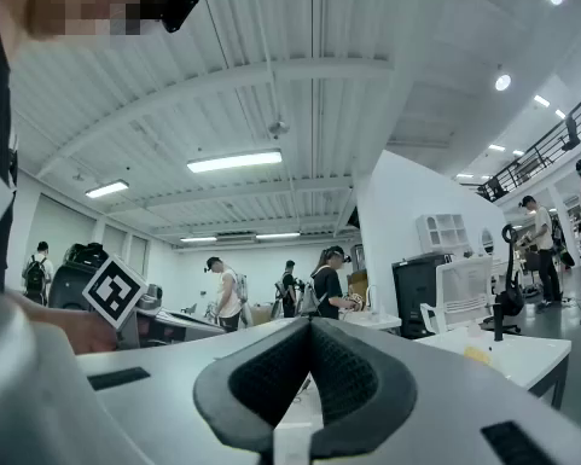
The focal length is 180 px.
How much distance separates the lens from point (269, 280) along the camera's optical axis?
512.4 centimetres

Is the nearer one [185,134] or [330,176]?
[185,134]

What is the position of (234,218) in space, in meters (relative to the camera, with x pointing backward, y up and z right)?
(-4.676, 0.371, -1.437)

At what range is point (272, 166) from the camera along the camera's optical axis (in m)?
2.73

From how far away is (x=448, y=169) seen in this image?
5.43m

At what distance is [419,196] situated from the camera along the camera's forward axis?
3.12m

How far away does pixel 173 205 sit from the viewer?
371.8 centimetres

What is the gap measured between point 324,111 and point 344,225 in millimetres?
3337

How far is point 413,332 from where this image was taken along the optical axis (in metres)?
1.60

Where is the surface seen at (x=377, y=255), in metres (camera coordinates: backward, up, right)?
(-2.219, -0.305, 1.132)

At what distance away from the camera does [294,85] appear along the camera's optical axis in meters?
1.46

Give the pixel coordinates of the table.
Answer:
[527, 353]

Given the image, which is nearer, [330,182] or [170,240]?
[330,182]

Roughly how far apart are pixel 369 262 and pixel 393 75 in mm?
2103

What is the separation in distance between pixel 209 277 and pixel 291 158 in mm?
4333

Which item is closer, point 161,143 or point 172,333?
point 172,333

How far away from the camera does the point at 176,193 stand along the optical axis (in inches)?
128.51

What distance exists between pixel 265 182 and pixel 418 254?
304.6cm
